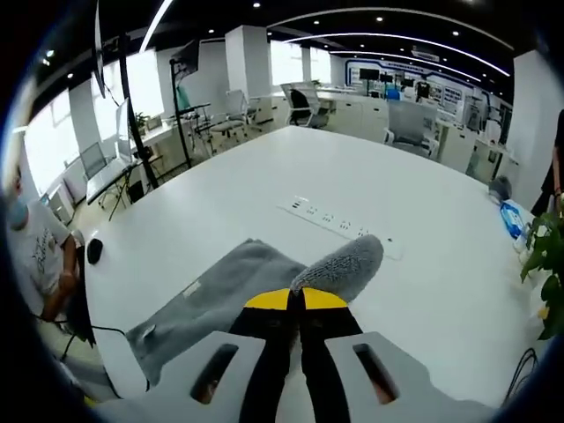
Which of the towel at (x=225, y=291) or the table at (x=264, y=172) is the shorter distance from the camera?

I'd say the towel.

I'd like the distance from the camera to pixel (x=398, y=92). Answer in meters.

I'd estimate 2.363 meters.

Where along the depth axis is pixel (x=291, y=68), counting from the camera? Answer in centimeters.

Estimated at 446.6 centimeters.

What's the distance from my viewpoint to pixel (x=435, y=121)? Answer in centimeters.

159.8 centimeters, roughly.

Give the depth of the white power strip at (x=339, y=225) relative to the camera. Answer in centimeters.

Close to 38.7 centimeters.

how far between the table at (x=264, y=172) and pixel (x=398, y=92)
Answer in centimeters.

Approximately 318.3 centimeters.

